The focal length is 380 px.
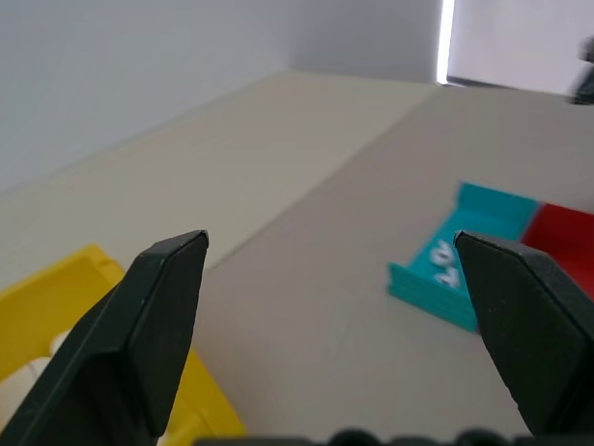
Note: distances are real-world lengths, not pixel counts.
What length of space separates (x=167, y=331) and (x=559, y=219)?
35.7 cm

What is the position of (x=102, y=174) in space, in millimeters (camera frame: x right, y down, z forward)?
(-291, -73, 568)

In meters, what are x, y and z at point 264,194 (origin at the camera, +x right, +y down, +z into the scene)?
(-0.040, -0.034, 0.466)

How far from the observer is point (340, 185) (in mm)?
469

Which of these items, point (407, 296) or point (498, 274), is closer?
point (498, 274)

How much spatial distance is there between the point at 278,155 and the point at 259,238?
0.204 metres

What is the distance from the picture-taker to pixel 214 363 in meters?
0.268

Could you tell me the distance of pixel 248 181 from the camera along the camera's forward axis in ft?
1.642

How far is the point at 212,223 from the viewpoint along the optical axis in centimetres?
42.3

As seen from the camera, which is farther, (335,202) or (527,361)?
(335,202)

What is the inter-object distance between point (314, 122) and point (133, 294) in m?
0.624

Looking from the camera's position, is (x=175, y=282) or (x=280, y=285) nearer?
(x=175, y=282)

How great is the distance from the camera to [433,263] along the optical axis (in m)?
0.328

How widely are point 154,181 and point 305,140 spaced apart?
0.763 ft

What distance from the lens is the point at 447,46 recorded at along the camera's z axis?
1101 millimetres

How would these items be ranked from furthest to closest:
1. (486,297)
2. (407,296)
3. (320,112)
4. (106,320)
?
(320,112) → (407,296) → (486,297) → (106,320)

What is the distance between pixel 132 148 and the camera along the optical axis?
639 millimetres

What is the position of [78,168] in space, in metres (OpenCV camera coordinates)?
(-0.336, -0.084, 0.582)

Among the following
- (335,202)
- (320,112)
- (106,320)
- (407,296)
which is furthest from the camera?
(320,112)

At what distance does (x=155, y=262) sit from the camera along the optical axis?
0.076 m

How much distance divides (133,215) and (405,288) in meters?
0.330

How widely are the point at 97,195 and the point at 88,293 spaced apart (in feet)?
0.915

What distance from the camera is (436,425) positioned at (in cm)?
21.5
